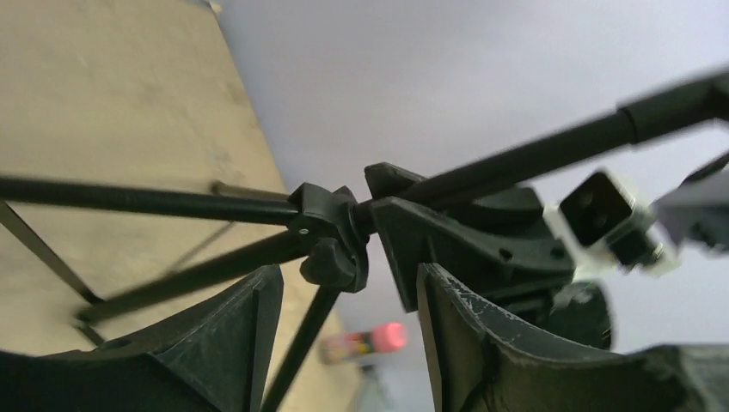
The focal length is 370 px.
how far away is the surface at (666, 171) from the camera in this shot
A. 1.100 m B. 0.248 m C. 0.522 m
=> C
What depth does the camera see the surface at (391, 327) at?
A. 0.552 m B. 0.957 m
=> A
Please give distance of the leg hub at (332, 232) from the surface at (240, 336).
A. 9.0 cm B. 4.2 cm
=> A
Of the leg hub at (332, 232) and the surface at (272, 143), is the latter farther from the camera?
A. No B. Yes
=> B
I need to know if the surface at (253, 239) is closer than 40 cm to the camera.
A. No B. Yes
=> A
